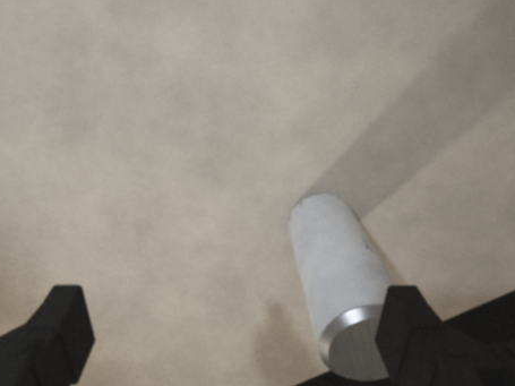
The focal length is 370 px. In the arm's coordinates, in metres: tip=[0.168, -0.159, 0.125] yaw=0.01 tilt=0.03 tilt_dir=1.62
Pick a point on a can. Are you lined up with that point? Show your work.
Can: at (340, 284)
Where the gripper would land: (235, 140)
Error right in the picture ≈ 0.057 m
Error up in the picture ≈ -0.046 m
Picture right, in the arm's axes = (cos(yaw), sin(yaw)) = (cos(0.01), sin(0.01)) = (1.000, 0.010)
Picture up, in the arm's axes = (-sin(yaw), cos(yaw)) = (-0.010, 1.000)
Move = error right * picture right + error up * picture up = 0.057 * (1.000, 0.010) + (-0.046) * (-0.010, 1.000) = (0.057, -0.045) m
Goal = tip + move = (0.168, -0.159) + (0.057, -0.045) = (0.225, -0.204) m
Distance to move = sqrt(0.057^2 + (-0.045)^2) = 0.073 m
Lined up (within 0.02 m)? 0.073 >= 0.02, so no
